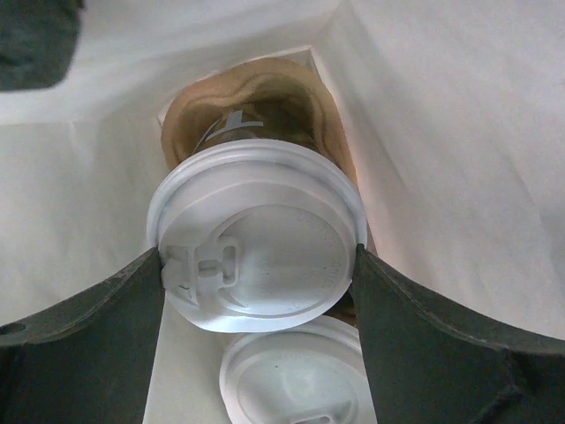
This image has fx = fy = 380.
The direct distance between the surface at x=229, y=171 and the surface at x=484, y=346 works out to nine centimetres.
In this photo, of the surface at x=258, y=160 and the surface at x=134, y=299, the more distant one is the surface at x=258, y=160.
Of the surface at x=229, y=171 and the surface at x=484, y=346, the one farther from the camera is the surface at x=229, y=171.
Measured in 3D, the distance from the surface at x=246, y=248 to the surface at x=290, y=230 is two centimetres.
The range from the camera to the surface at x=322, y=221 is fourteen centimetres.
